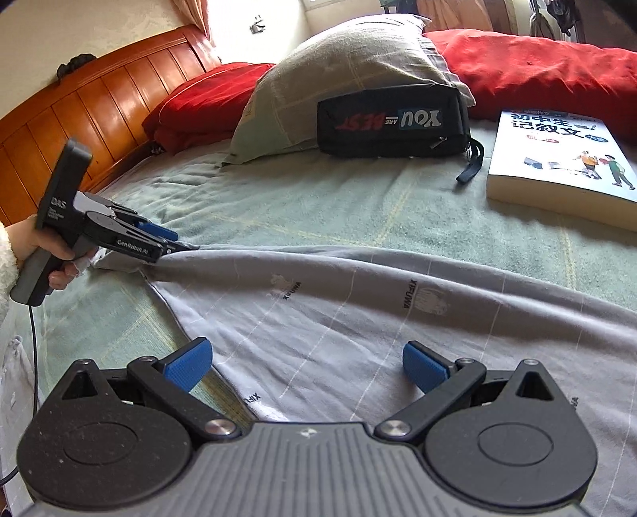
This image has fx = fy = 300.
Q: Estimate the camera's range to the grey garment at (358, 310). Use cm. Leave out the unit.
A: 18
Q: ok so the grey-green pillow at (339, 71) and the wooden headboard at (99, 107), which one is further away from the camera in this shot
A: wooden headboard
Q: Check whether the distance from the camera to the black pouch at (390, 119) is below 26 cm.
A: No
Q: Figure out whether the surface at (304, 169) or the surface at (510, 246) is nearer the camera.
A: surface at (510, 246)
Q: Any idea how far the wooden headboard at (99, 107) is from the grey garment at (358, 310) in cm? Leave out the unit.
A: 129
